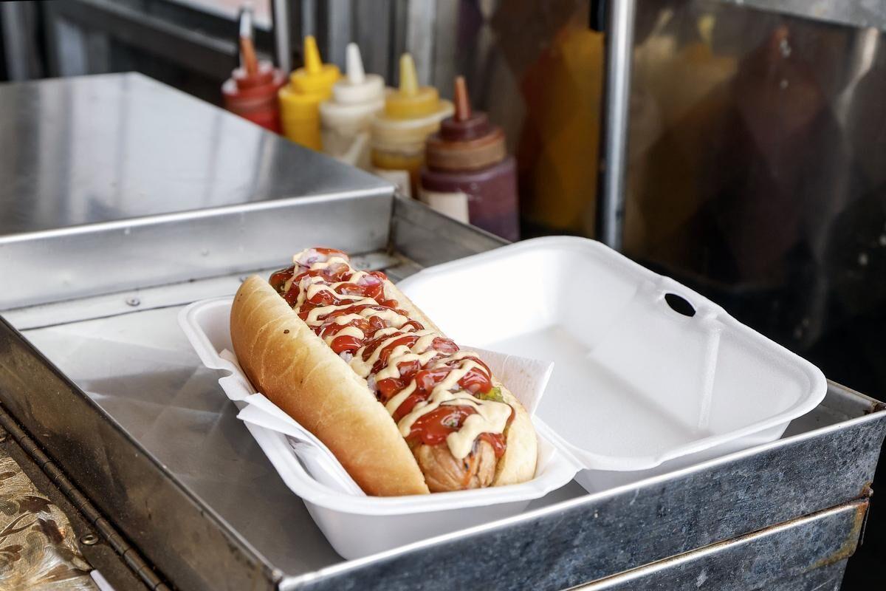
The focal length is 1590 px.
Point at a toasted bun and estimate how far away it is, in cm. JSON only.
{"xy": [345, 395], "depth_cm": 82.8}
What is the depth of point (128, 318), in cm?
104.3
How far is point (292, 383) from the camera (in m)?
0.855
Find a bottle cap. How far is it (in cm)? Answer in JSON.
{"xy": [465, 138], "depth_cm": 126.0}
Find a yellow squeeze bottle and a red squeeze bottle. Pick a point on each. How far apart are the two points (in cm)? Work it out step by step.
Yellow squeeze bottle: pixel (407, 128), depth ≈ 132.5 cm
Red squeeze bottle: pixel (470, 170), depth ≈ 126.6 cm
Difference across the image ≈ 6.6 cm
Depth difference = 132.5 − 126.6 = 5.9 cm
Total distance = √(difference across the image² + depth difference²) = √(6.6² + 5.9²) = 8.9 cm
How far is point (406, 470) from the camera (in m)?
0.799
